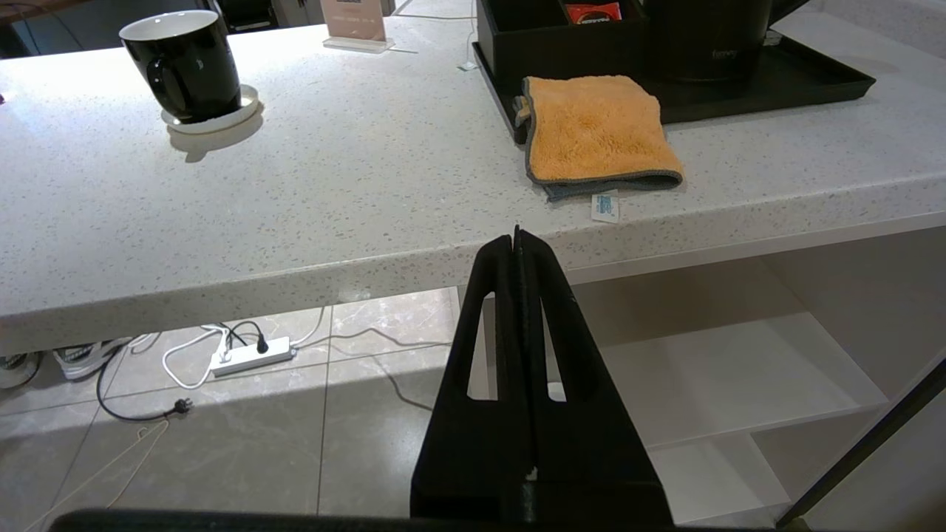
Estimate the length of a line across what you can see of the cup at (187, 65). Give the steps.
Actual span ≈ 8.2 cm
Opposite edges: (144, 78), (231, 53)
Span in pixels = sqrt((231 - 144)^2 + (78 - 53)^2) = 91 px
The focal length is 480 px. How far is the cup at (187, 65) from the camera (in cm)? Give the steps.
Distance = focal length * actual span / span in pixels = 480 * 8.2 / 91 = 43.3 cm
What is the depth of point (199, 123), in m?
0.470
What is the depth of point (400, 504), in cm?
104.0
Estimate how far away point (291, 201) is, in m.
0.383
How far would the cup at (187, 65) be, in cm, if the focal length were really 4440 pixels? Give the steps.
Distance = focal length * actual span / span in pixels = 4440 * 8.2 / 91 = 400.1 cm
